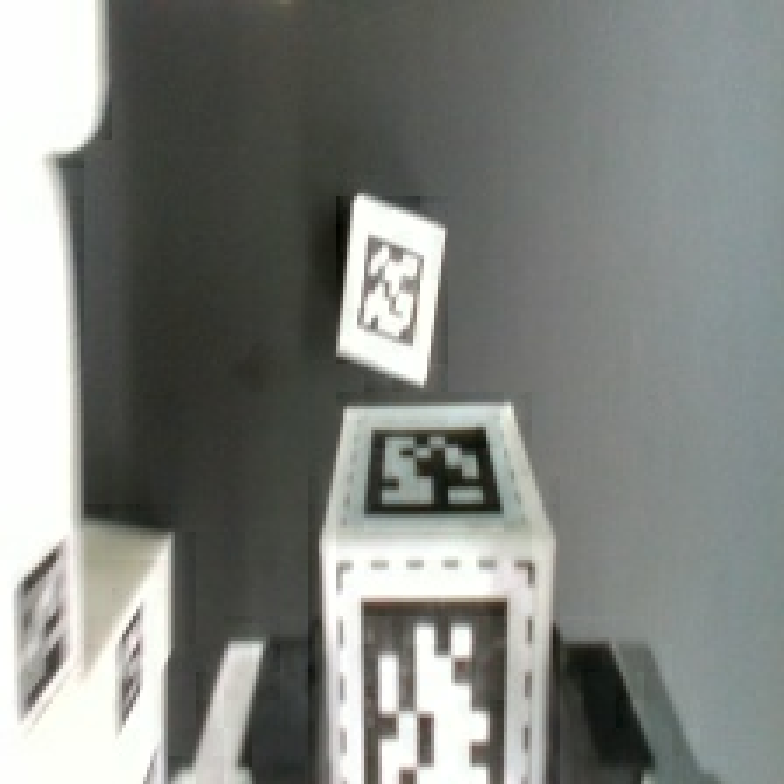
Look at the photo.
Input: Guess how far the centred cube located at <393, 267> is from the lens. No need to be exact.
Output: 19 cm
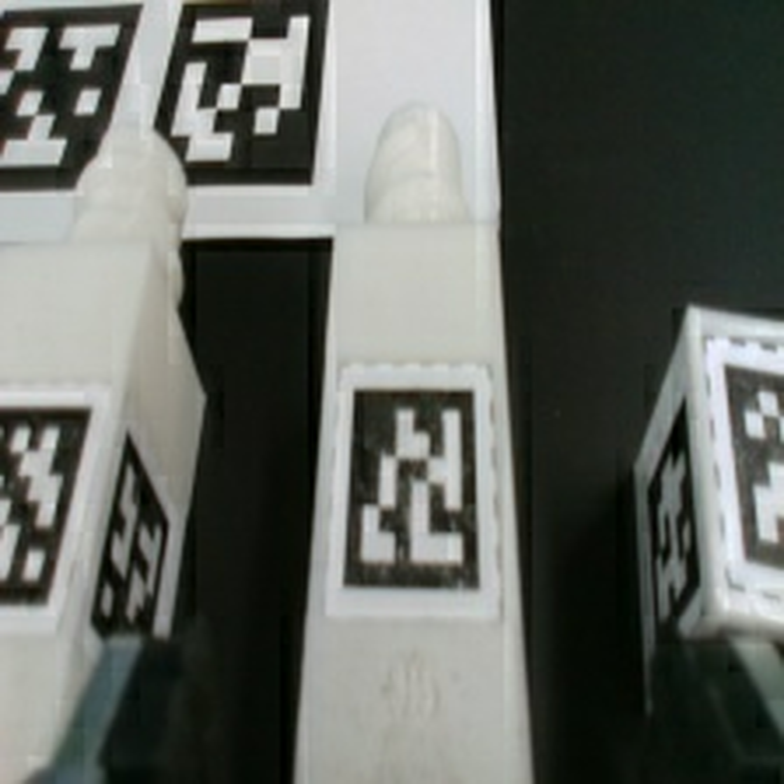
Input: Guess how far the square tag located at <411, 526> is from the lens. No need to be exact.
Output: 8 cm
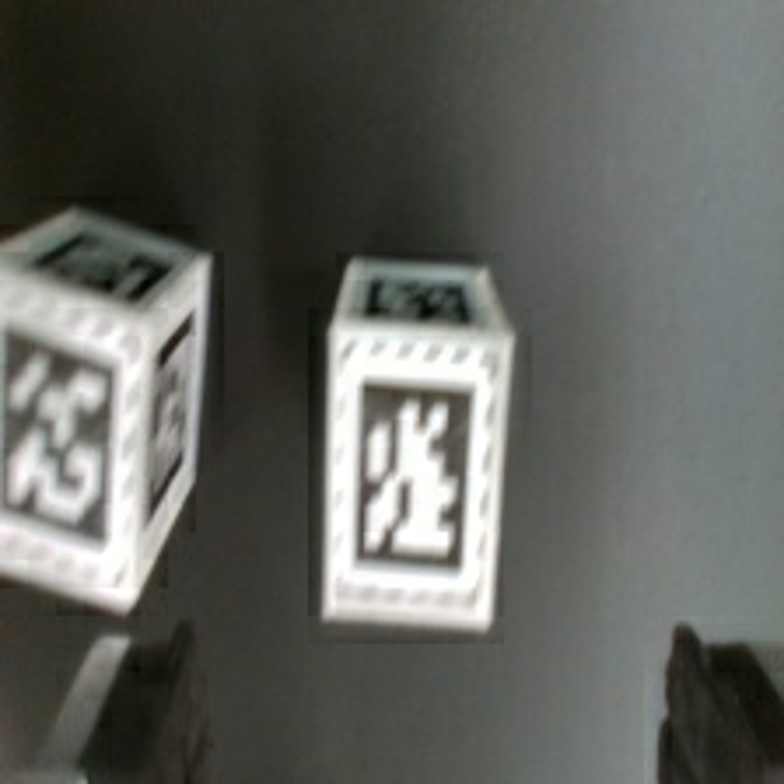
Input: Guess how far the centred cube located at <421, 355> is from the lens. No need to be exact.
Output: 10 cm
